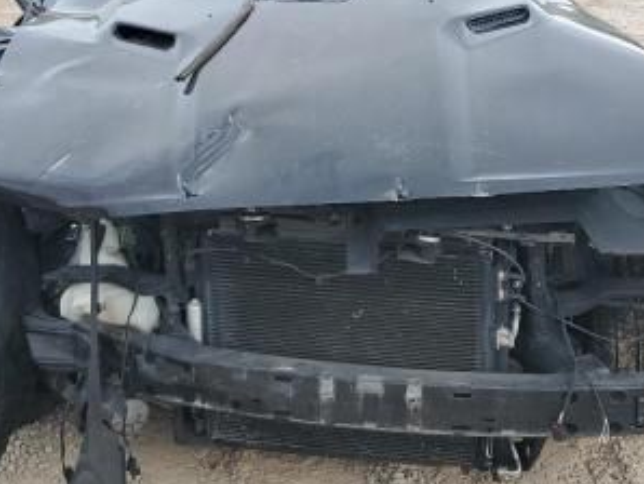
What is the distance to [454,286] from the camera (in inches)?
108

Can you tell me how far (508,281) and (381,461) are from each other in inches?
22.8

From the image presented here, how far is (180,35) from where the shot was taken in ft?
9.71

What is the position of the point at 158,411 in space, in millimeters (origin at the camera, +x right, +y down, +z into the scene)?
(-494, 513, 3368)

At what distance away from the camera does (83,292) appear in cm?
286

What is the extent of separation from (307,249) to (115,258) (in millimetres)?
572

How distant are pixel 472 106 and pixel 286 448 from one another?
1.01 m

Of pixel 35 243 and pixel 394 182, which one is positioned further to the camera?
pixel 35 243

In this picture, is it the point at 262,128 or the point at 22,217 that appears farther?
the point at 22,217

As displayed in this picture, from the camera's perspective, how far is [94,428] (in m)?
2.69

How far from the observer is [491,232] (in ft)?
8.60

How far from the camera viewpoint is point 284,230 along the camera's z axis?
2.57 m

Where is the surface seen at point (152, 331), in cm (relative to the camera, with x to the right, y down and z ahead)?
(-43, 23, 281)

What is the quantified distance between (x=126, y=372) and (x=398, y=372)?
26.7 inches

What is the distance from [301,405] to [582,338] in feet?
2.85

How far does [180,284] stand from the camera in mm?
2798

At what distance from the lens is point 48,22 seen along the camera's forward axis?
335cm

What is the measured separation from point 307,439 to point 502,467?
0.52 m

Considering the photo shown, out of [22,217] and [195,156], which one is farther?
[22,217]

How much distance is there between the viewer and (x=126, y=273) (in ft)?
9.26

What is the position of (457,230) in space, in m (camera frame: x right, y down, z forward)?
(0.32, -0.03, 2.57)
